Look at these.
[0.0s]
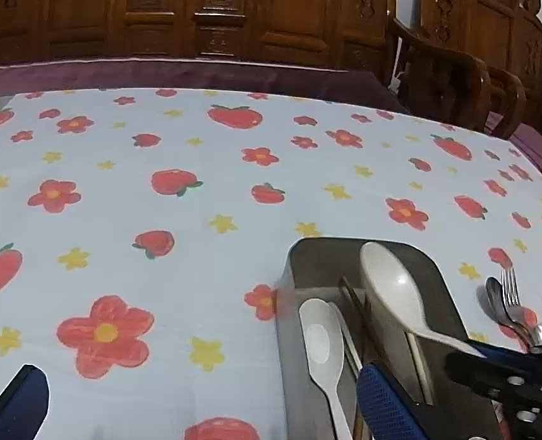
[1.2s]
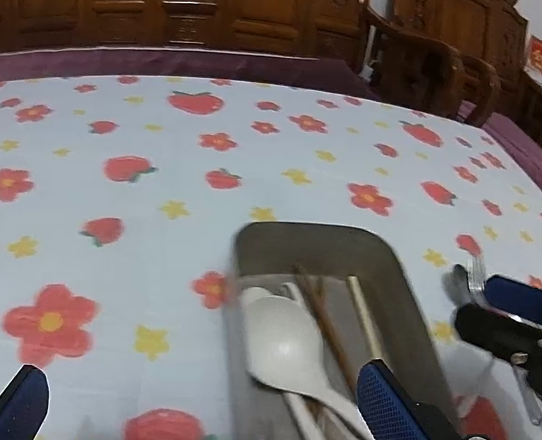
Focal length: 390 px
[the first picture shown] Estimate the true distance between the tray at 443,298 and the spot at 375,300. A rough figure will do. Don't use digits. nine centimetres
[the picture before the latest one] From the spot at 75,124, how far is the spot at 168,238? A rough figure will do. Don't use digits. twenty-seven centimetres
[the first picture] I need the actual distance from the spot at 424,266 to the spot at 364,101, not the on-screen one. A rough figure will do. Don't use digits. eighty-five centimetres
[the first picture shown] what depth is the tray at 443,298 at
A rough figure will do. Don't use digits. twenty-seven centimetres
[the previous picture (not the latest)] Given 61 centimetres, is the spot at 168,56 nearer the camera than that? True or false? false
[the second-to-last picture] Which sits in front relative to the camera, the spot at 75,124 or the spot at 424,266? the spot at 424,266
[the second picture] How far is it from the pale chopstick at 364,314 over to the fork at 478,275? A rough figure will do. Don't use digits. sixteen centimetres
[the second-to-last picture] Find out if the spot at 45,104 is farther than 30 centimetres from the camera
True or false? true
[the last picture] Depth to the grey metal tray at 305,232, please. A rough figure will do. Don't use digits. twenty-eight centimetres
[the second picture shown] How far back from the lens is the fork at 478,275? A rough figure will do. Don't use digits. thirty-six centimetres
